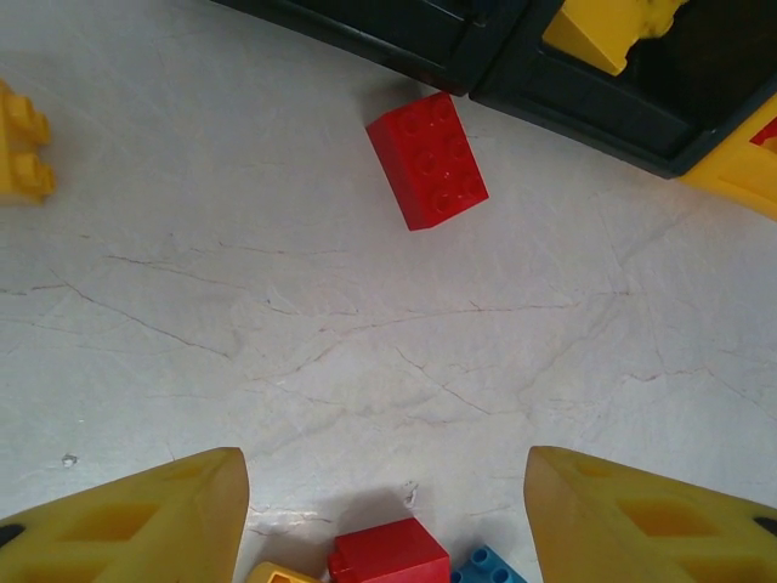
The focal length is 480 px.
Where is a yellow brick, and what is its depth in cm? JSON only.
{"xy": [22, 139], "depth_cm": 13.7}
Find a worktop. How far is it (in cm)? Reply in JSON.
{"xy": [510, 366], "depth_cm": 23.3}
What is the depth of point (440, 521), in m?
0.223
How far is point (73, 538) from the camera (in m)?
0.064
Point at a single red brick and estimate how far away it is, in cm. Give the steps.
Pixel: (427, 162)
Edges: (404, 105), (452, 216)
Apparent size = √((452 − 404)² + (216 − 105)²) = 121 px
Real size ≈ 4.7 cm
Depth = focal length × real size ÷ apparent size = 480 × 4.7 ÷ 121 = 18.6 cm
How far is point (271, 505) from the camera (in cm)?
19.2
